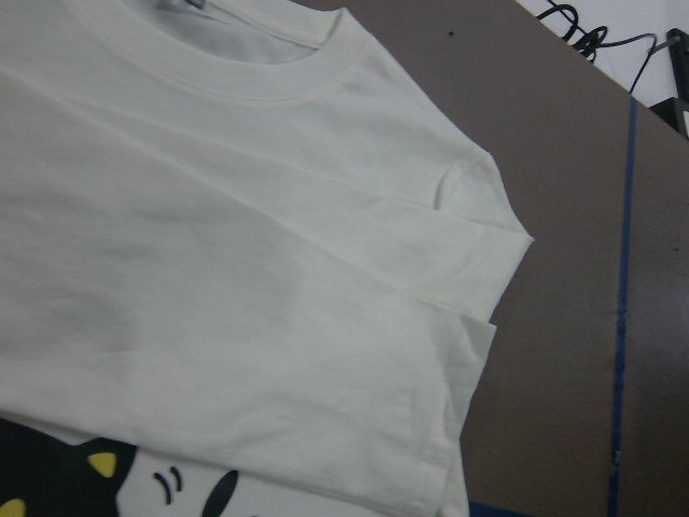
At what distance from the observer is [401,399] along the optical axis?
29.2 centimetres

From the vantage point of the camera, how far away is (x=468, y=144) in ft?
1.18

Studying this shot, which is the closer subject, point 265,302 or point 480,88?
point 265,302

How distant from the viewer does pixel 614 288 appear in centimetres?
41.1

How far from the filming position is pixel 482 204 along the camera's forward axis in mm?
356

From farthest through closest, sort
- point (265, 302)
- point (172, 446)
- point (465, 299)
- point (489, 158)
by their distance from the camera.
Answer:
point (489, 158) → point (465, 299) → point (265, 302) → point (172, 446)

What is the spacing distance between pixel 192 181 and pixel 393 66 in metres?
0.17

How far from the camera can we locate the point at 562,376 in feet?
1.19

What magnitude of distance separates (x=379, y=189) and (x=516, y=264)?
0.398 feet

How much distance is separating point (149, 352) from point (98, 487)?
58 mm

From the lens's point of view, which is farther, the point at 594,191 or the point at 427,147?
the point at 594,191

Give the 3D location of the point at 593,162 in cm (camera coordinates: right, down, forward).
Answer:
(21.4, -8.6, 43.1)

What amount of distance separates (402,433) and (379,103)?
8.09 inches

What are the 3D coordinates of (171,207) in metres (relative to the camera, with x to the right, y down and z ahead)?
(-0.086, -0.027, 0.248)

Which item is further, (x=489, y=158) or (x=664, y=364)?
(x=664, y=364)

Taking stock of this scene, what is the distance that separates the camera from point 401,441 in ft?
0.94

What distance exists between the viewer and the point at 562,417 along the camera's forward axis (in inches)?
13.91

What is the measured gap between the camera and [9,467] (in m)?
0.20

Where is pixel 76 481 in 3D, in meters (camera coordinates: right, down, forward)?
(-0.111, 0.091, 0.206)

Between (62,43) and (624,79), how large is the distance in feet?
2.27

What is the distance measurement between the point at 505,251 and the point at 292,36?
7.99 inches

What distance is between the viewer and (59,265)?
0.719 feet

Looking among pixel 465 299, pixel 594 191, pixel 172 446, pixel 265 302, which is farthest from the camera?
pixel 594 191
